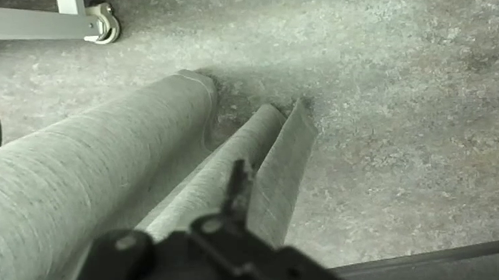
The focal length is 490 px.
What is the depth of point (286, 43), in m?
1.235
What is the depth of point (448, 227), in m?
1.275
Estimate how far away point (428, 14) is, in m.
1.193
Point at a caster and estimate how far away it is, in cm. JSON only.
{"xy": [99, 10], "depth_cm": 120.3}
